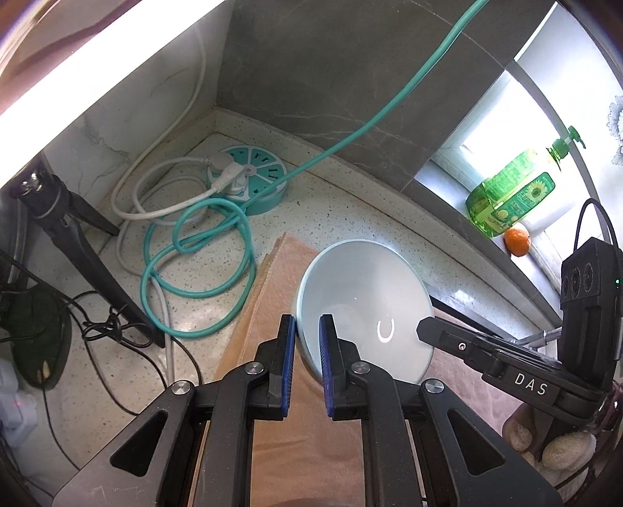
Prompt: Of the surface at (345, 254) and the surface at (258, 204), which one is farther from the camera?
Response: The surface at (258, 204).

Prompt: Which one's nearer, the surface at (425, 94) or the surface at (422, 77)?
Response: The surface at (422, 77).

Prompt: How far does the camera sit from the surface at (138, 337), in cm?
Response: Approx. 20.1 centimetres.

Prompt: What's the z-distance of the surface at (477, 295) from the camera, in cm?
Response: Approx. 41.0 centimetres.

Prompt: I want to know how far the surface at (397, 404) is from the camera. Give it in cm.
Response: Approx. 5.8 centimetres.

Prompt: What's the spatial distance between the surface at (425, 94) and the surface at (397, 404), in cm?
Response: Approx. 33.1 centimetres.

